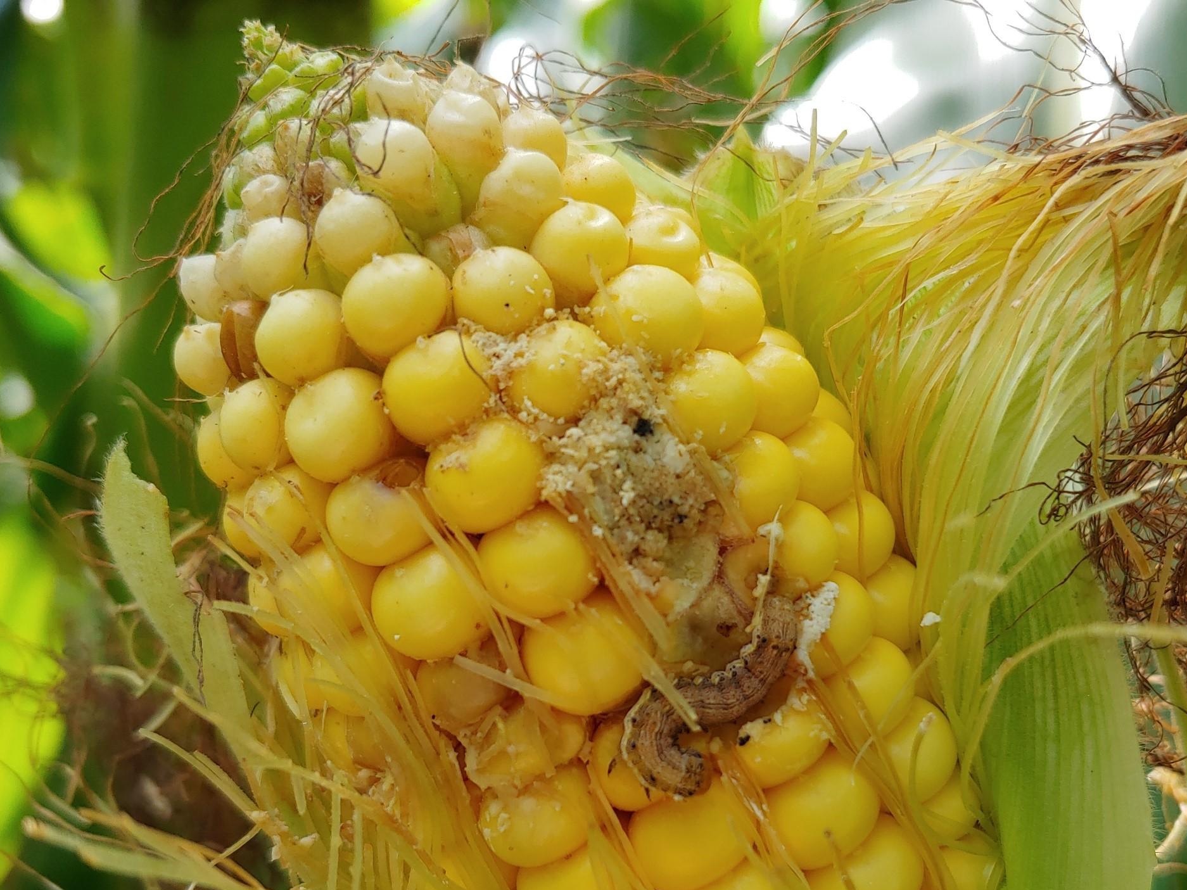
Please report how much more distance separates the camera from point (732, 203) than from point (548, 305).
Around 2.5cm
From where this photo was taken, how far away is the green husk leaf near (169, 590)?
Around 11.8cm
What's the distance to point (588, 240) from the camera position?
Around 10.9cm
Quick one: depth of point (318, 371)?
Around 10.9cm
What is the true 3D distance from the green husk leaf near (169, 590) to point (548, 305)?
Around 3.4cm
